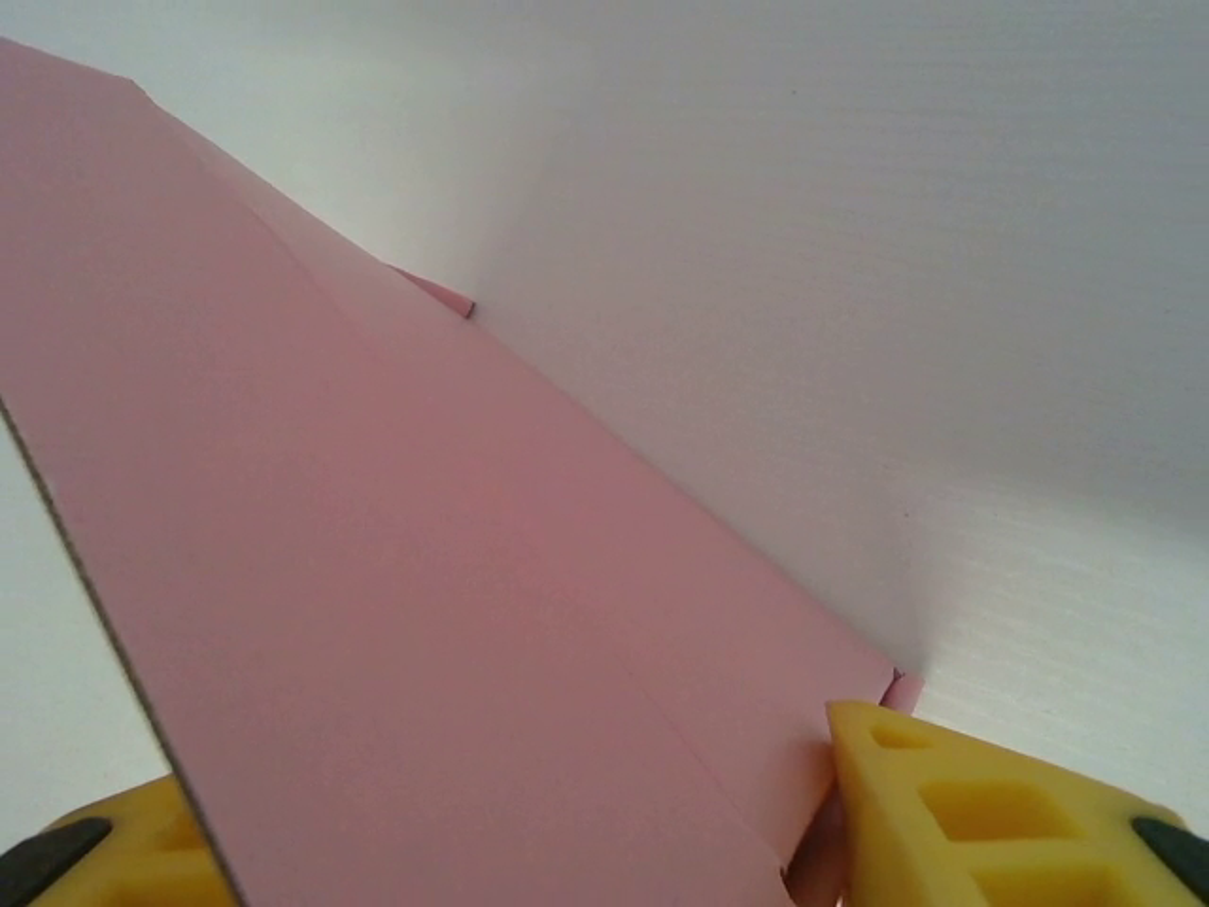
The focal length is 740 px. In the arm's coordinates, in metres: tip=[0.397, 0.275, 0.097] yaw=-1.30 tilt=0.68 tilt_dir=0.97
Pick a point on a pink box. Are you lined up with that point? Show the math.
Pink box: pixel (450, 660)
Spot straight below the gripper: (782, 623)
Error right in the picture ≈ -0.003 m
Error up in the picture ≈ 0.015 m, after correcting for the viewing angle (in raw pixels, the point is below the landing spot)
Picture right, in the arm's axes = (cos(yaw), sin(yaw)) = (cos(-1.30), sin(-1.30)) = (0.267, -0.964)
Picture up, in the arm's axes = (-sin(yaw), cos(yaw)) = (0.964, 0.267)
Move = error right · picture right + error up · picture up = -0.003 · (0.267, -0.964) + 0.015 · (0.964, 0.267) = (0.014, 0.007) m
New position = tip + move = (0.397, 0.275) + (0.014, 0.007) = (0.411, 0.282) m
Length of the move = √(0.014² + 0.007²) = 0.016 m
Lined up (within 0.02 m)? 0.016 < 0.02, so yes
